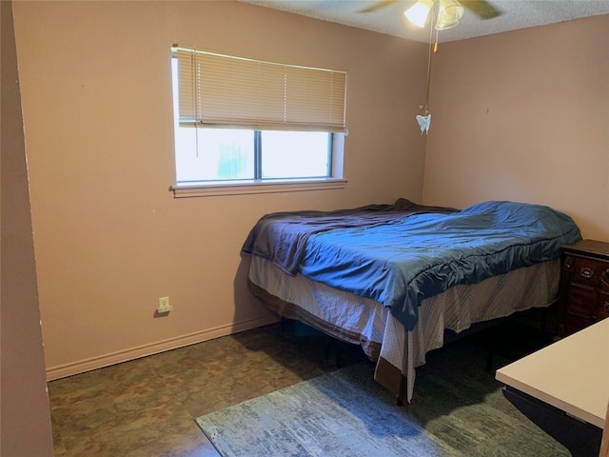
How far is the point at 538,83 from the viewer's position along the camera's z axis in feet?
11.3

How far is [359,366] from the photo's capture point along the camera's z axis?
9.49ft

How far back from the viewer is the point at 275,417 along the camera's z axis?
234cm

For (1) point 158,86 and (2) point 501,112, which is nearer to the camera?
(1) point 158,86

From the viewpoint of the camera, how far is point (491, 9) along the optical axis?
2988 millimetres

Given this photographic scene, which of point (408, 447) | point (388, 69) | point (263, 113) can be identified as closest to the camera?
point (408, 447)

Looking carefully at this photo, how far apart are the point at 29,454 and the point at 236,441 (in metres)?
1.58

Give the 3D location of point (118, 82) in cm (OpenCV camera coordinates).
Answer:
(-106, -83, 264)

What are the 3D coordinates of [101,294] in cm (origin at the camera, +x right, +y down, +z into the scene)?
(-122, 40, 278)

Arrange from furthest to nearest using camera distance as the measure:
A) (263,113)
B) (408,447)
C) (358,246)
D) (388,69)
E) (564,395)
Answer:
(388,69), (263,113), (358,246), (408,447), (564,395)

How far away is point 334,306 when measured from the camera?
261cm

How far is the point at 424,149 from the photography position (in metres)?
4.27

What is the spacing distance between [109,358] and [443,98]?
3.35 meters

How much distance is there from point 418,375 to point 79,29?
2.74 meters

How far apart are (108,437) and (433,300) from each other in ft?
5.56

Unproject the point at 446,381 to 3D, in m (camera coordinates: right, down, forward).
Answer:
(0.84, 0.90, 2.74)

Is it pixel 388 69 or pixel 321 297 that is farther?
pixel 388 69

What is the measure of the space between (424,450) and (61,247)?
2182 mm

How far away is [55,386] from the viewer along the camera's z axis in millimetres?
2605

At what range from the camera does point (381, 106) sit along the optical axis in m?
3.86

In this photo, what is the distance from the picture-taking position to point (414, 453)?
6.86 ft

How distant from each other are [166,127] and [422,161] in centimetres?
240
